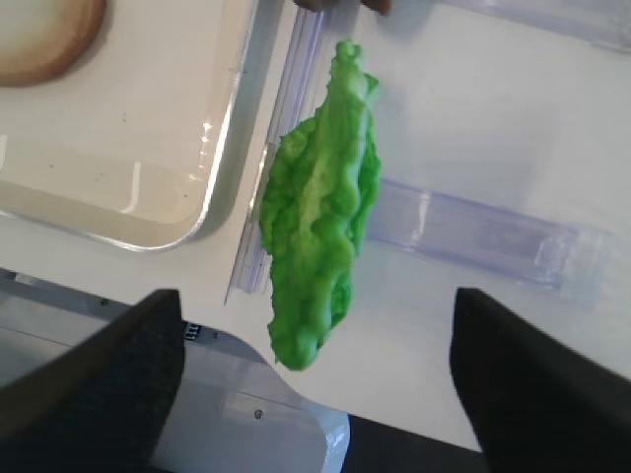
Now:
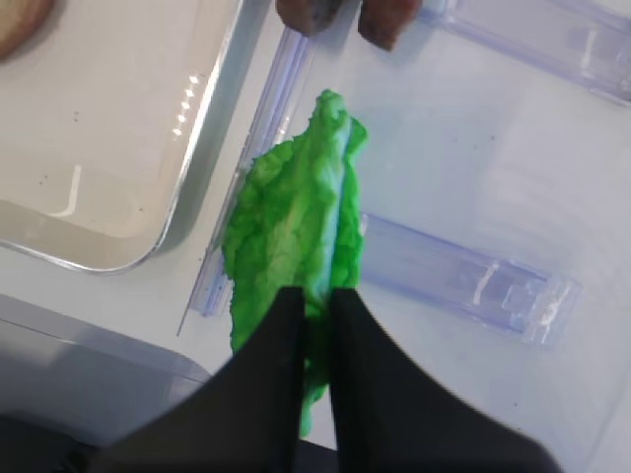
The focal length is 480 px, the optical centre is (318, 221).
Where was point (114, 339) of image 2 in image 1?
hidden
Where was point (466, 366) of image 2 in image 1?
hidden
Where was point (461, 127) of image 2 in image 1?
[472, 91]
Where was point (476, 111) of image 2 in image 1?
[485, 74]
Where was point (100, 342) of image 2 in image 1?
hidden
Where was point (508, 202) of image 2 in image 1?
[527, 158]
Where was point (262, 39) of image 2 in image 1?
[281, 32]
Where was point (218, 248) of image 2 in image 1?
[255, 224]
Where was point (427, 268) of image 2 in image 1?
[455, 230]
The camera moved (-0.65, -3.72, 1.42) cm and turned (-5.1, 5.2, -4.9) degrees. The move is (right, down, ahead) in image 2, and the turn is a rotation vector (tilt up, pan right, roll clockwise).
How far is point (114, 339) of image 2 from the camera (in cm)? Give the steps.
Same point in image 1: hidden, so can't triangulate
Depth ≈ 49.1 cm
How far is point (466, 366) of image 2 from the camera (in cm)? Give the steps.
Same point in image 1: hidden, so can't triangulate
Depth ≈ 25.9 cm
